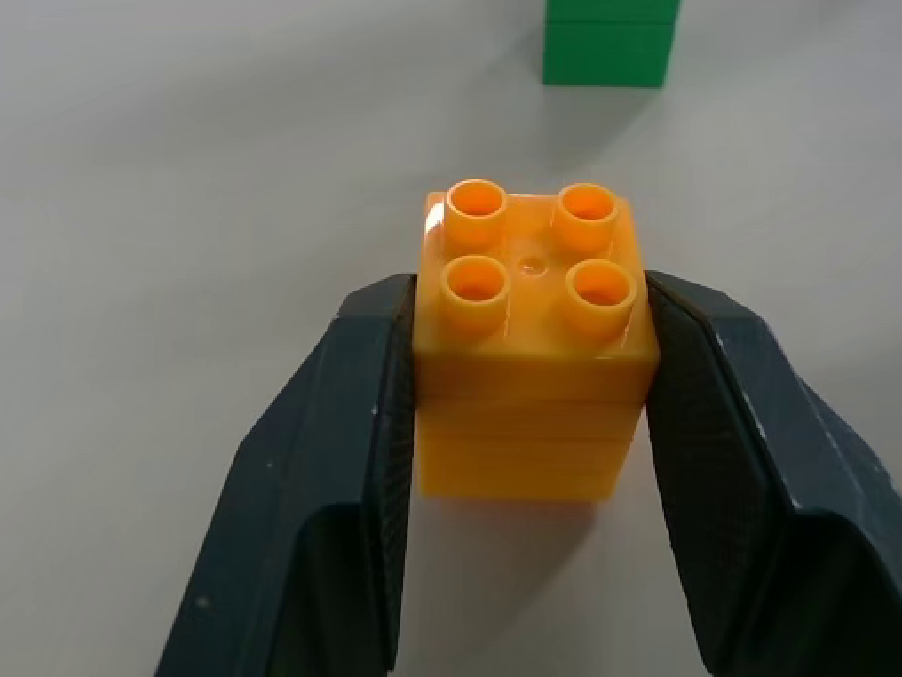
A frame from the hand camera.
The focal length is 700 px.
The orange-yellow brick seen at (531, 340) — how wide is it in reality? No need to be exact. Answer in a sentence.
A grasp on the orange-yellow brick seen at (531, 340) requires a jaw opening of about 3 cm.

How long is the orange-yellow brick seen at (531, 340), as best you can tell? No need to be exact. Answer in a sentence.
The estimate for the length of the orange-yellow brick seen at (531, 340) is 4 cm.

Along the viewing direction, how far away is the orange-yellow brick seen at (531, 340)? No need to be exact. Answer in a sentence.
The z-distance from the camera to the orange-yellow brick seen at (531, 340) is 9 cm.

